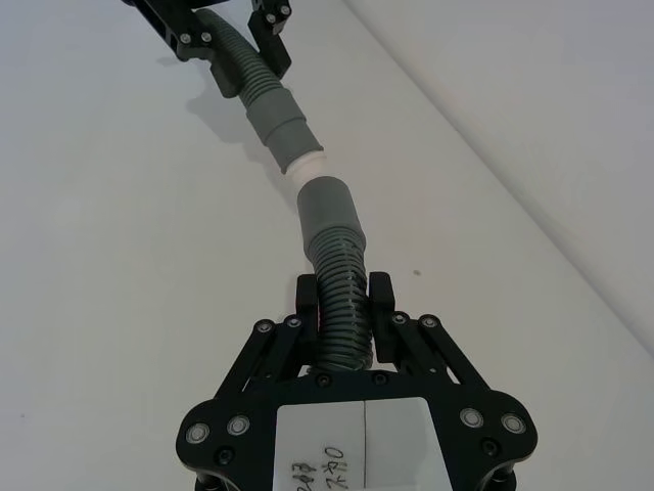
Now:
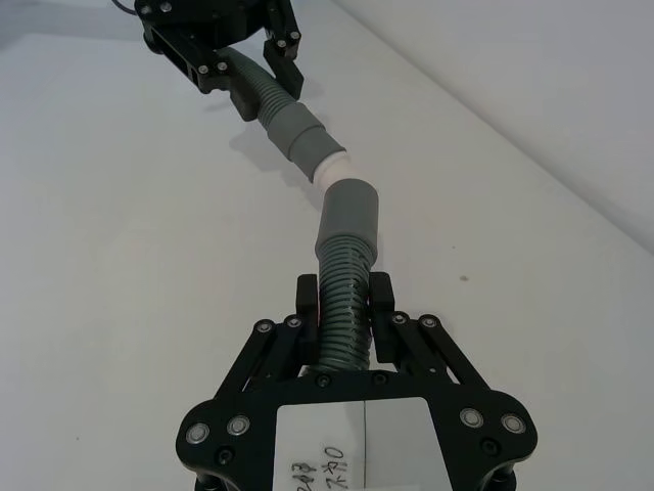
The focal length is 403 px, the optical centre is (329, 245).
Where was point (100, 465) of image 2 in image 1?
[41, 455]
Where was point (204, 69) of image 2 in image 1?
[187, 38]
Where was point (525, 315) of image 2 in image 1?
[469, 323]
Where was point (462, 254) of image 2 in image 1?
[419, 258]
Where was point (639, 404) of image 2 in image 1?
[551, 409]
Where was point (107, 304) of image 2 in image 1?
[50, 276]
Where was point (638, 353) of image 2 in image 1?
[556, 364]
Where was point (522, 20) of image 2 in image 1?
[502, 34]
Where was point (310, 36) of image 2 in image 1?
out of view
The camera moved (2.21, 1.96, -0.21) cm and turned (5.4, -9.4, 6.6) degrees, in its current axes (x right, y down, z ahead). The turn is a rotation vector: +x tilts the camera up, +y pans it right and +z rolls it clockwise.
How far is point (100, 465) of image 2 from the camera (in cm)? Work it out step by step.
Match in image 1: (41, 455)
Lens distortion: small
With the camera's turn undone = (41, 455) rotated by (-5.4, 9.4, -6.6) degrees = (144, 511)
Parallax in y = 511 - 465 = 46 px
Pixels from centre = 511 - 245 = 266 px
Depth = (focal length * move down - pixels from centre * move ahead) / parallax = (403 * 1.96 - 266 * (-0.21)) / 46 = (789.88 - (-55.86)) / 46 = 845.74 / 46 = 18.4 cm
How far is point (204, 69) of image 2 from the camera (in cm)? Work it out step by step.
Match in image 1: (187, 38)
Lens distortion: small
With the camera's turn undone = (187, 38) rotated by (-5.4, 9.4, -6.6) degrees = (243, 104)
Parallax in x = 243 - 204 = 39 px
Pixels from centre = 243 - 329 = -86 px
Depth = (focal length * move right - pixels from centre * move ahead) / parallax = (403 * 2.21 - (-86) * (-0.21)) / 39 = (890.63 - 18.06) / 39 = 872.57 / 39 = 22.4 cm
